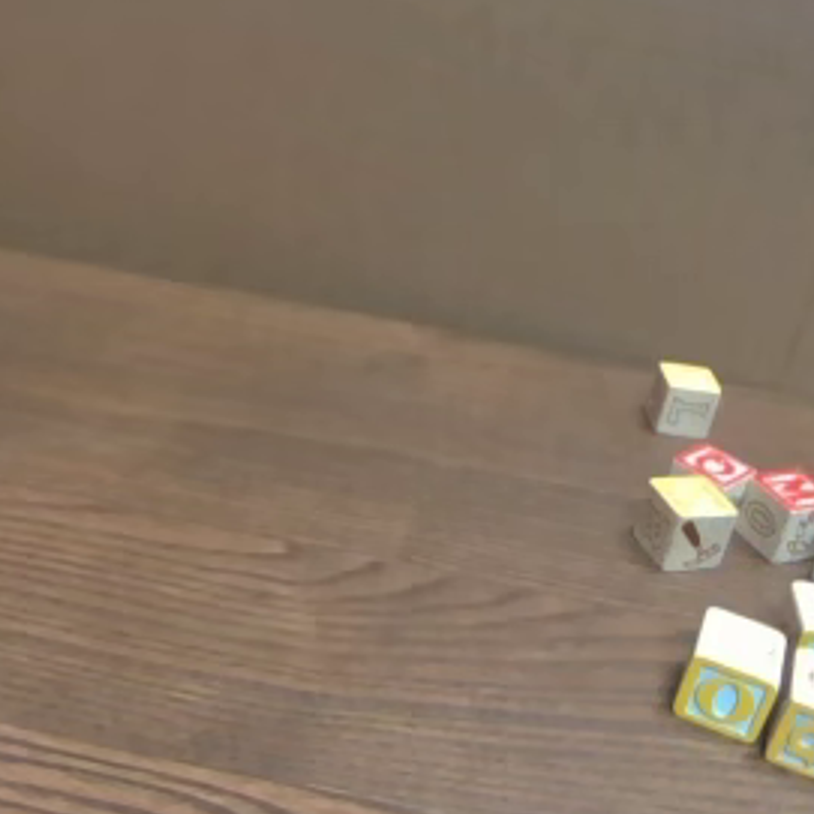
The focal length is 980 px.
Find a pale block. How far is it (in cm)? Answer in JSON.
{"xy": [728, 689], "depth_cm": 33.6}
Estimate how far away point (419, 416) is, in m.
0.517
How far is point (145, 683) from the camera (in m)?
0.326
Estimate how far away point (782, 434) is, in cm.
55.8
